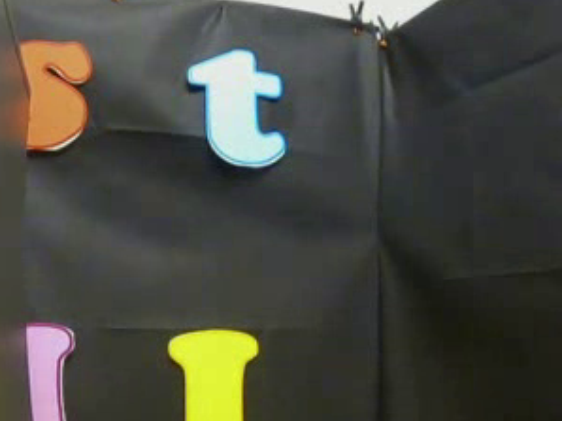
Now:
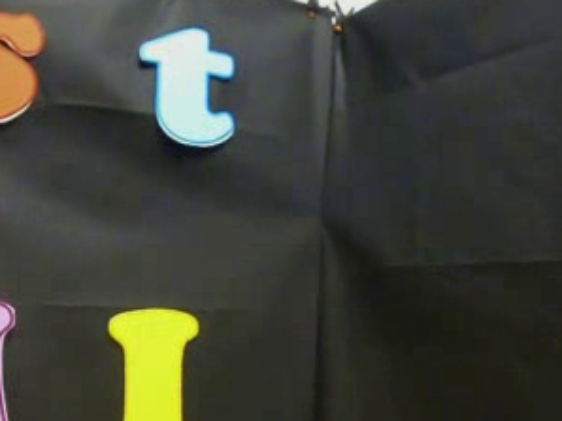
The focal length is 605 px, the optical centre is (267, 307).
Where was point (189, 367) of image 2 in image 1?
[250, 386]
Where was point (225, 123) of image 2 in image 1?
[276, 143]
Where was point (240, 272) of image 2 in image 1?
[298, 291]
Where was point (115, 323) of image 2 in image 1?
[175, 345]
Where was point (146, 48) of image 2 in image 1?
[193, 71]
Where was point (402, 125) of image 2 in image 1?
[452, 136]
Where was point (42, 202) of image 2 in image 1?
[98, 225]
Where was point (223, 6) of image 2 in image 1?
[267, 27]
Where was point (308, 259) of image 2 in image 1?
[366, 275]
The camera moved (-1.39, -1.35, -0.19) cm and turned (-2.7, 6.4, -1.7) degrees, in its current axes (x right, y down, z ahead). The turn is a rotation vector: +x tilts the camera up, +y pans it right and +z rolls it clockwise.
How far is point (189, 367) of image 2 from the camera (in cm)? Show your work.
Same point in image 1: (250, 386)
Lens distortion: too large to triangulate
Estimated depth ~ 98.2 cm
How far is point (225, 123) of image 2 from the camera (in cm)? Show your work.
Same point in image 1: (276, 143)
Lens distortion: too large to triangulate
Estimated depth ~ 98.7 cm
